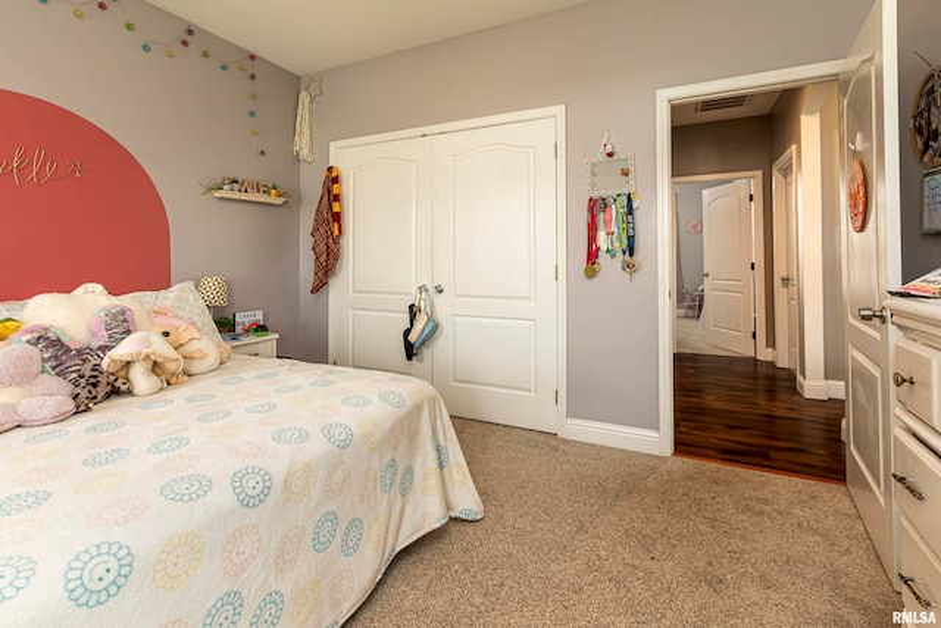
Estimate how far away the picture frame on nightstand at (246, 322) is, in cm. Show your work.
Endpoints: (233, 321), (264, 321)
Physical size ~ 22.4 cm
Apparent size = 264 - 233 = 31 px
Focal length ~ 440 px
Depth = focal length * physical size / apparent size = 440 * 22.4 / 31 = 317.9 cm
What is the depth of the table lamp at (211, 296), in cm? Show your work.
Endpoints: (215, 275), (215, 317)
Physical size ~ 27.3 cm
Apparent size = 317 - 275 = 42 px
Depth = focal length * physical size / apparent size = 440 * 27.3 / 42 = 286.0 cm
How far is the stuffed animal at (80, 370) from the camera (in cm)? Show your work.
Endpoints: (38, 327), (101, 402)
Physical size ~ 32.9 cm
Apparent size = sqrt((101 - 38)**2 + (402 - 327)**2) = 98 px
Depth = focal length * physical size / apparent size = 440 * 32.9 / 98 = 147.7 cm
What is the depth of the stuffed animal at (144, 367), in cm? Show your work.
Endpoints: (134, 331), (177, 383)
Physical size ~ 24.6 cm
Apparent size = sqrt((177 - 134)**2 + (383 - 331)**2) = 67 px
Depth = focal length * physical size / apparent size = 440 * 24.6 / 67 = 161.6 cm
